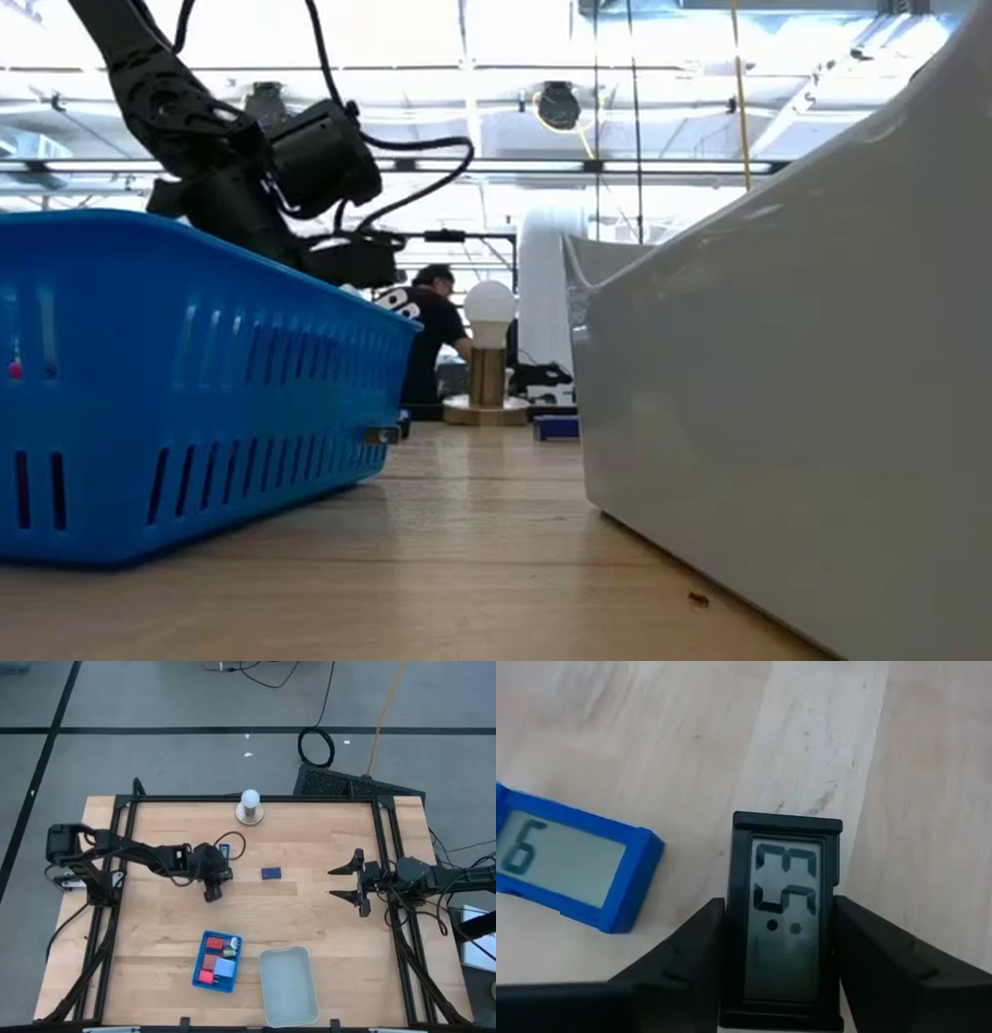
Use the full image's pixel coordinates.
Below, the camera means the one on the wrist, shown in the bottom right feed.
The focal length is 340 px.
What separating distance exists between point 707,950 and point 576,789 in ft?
0.265

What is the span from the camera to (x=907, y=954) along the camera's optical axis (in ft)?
0.217

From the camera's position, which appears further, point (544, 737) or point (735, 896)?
point (544, 737)

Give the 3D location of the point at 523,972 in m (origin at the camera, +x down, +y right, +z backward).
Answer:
(0.041, -0.071, -0.107)

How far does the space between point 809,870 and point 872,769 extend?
4.5 centimetres

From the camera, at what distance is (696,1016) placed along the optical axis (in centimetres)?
6.3

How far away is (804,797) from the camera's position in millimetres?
113

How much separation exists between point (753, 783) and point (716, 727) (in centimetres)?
2.5

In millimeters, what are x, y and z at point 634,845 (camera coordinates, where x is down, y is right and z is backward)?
(0, -33, -102)

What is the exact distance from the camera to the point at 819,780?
0.114 m

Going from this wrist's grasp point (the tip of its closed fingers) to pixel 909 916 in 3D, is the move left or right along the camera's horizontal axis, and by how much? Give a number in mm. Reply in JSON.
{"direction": "right", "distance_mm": 41}

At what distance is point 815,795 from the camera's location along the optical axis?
11.3 centimetres

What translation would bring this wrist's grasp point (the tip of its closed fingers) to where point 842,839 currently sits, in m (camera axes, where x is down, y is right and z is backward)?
(-0.023, 0.022, 0.000)

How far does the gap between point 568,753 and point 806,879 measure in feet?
0.311

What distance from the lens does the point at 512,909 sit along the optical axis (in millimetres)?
111

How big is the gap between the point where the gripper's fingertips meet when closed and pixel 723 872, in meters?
0.021

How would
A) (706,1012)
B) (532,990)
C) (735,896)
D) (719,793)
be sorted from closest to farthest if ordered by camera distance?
(532,990), (706,1012), (735,896), (719,793)

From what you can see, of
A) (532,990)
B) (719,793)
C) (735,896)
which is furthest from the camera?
(719,793)

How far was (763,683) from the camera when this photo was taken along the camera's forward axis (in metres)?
0.121

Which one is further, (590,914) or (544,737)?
(544,737)

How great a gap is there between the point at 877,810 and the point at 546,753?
118 mm

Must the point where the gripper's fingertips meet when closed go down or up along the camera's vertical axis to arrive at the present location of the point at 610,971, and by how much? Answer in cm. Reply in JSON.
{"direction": "down", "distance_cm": 1.9}

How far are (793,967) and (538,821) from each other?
0.089 metres

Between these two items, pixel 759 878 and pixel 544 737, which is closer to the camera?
pixel 759 878

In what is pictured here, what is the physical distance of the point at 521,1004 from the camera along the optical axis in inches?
1.39

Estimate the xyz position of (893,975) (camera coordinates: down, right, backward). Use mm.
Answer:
(25, 29, -65)

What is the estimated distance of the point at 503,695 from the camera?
0.126 m
